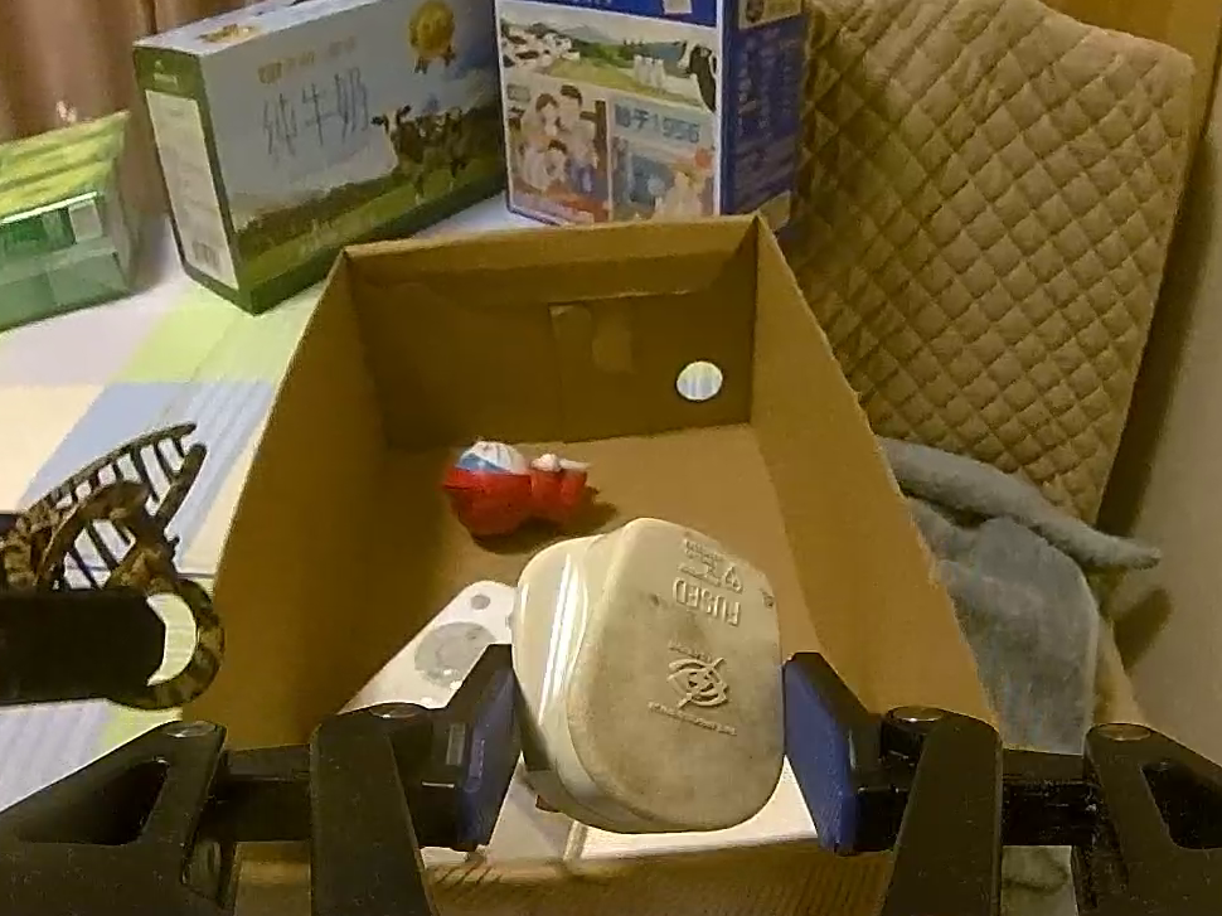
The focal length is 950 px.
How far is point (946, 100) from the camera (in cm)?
69.0
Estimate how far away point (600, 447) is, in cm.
52.1
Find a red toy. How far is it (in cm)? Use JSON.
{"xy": [519, 486], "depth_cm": 44.4}
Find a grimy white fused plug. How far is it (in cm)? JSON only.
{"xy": [649, 678], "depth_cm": 12.6}
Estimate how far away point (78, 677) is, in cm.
12.4
